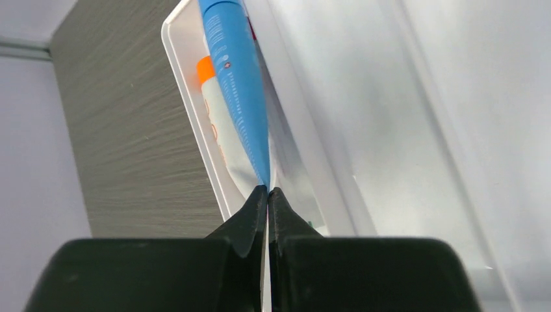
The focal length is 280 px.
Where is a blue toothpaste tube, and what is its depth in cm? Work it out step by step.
Pixel: (228, 35)
Endpoints: (223, 95), (262, 85)
Apparent size = sqrt((262 - 223)^2 + (95 - 85)^2) = 40 px
Actual size ≈ 2.3 cm
Depth = focal length * actual size / apparent size = 280 * 2.3 / 40 = 16.1 cm
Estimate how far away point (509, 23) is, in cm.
13.5
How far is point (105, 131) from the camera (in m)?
0.432
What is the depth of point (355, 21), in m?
0.179
